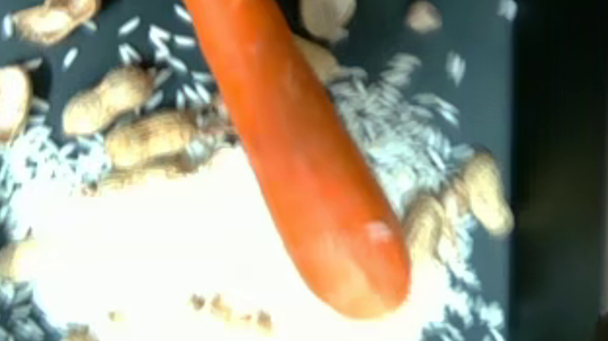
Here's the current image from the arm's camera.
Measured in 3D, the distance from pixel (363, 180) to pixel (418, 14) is two inches.
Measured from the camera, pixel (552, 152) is eight inches away.
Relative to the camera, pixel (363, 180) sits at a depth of six inches.
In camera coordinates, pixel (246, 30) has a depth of six inches.
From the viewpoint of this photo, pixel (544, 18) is seven inches away.
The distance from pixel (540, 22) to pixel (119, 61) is five inches.
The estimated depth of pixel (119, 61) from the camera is seven inches.
